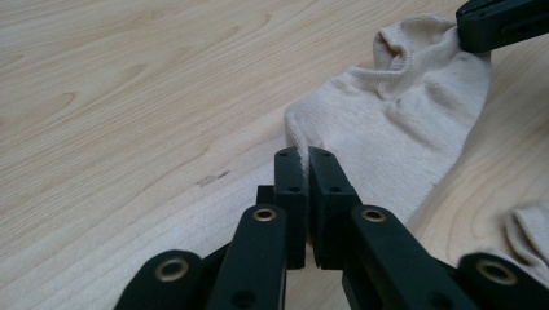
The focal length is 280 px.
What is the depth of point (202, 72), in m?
0.205
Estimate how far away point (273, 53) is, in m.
0.221
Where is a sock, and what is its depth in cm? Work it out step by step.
Pixel: (390, 115)
Edges: (349, 68), (457, 156)
Size in the image = sqrt((457 - 349)^2 + (156 - 68)^2) = 139 px
True size: about 7.8 cm
Depth = focal length * true size / size in the image = 280 * 7.8 / 139 = 15.7 cm
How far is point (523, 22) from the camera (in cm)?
13.6
